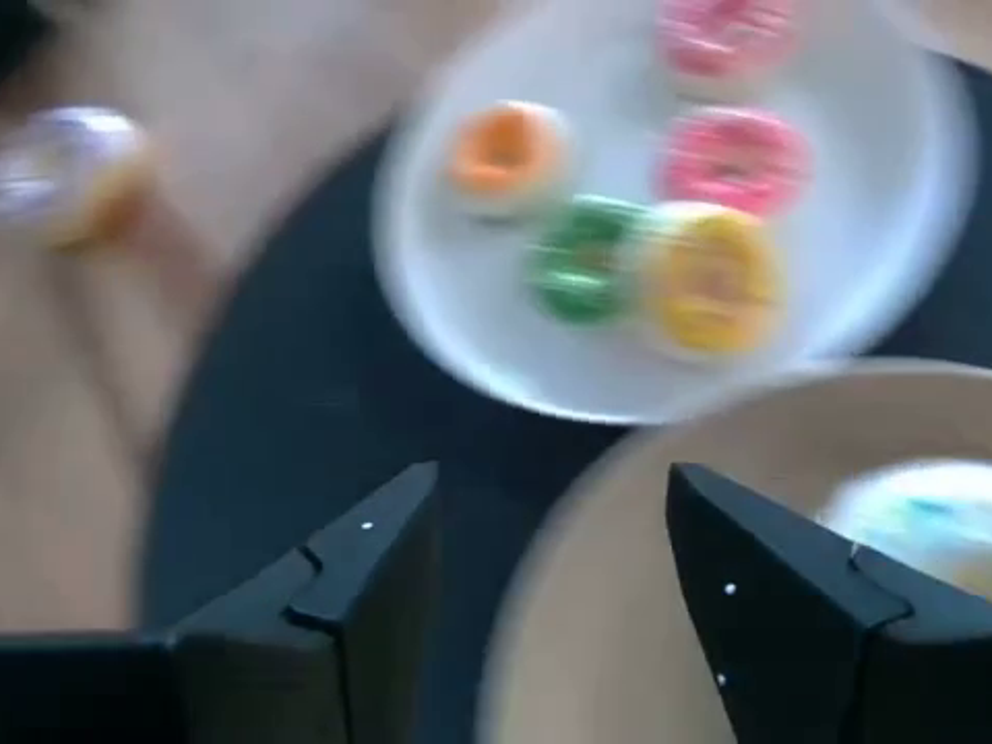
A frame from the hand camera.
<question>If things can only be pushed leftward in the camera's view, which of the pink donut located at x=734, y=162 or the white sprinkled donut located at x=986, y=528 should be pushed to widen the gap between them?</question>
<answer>the pink donut</answer>
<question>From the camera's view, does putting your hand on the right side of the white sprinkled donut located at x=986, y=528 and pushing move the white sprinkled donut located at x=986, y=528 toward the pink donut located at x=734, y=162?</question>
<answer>yes</answer>
